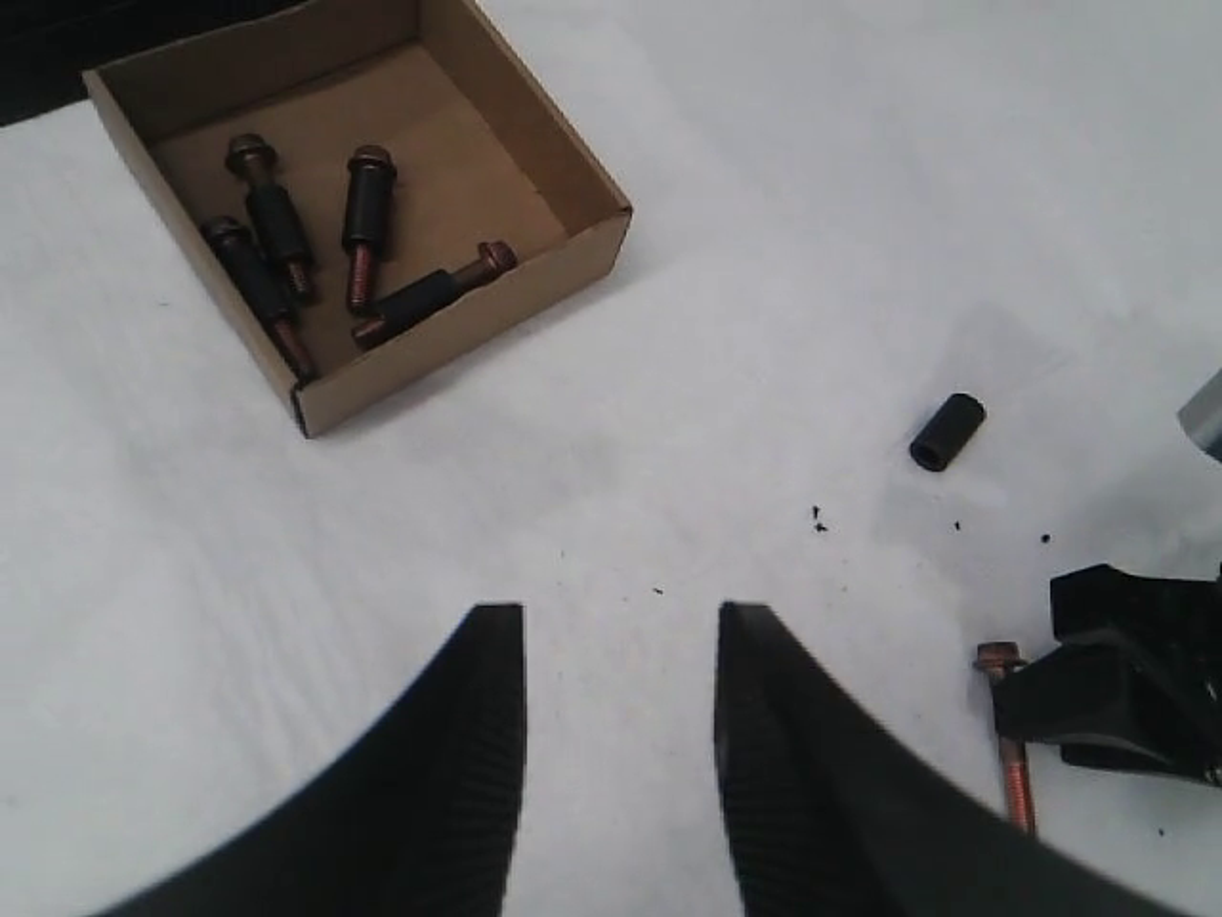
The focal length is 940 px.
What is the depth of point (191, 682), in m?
0.32
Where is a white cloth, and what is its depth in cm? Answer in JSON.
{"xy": [905, 201], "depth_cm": 45.7}
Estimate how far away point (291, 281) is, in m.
0.37
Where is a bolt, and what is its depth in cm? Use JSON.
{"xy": [371, 167], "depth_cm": 38.8}
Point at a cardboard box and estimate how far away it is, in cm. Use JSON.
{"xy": [417, 77], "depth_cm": 42.3}
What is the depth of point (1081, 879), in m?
0.06
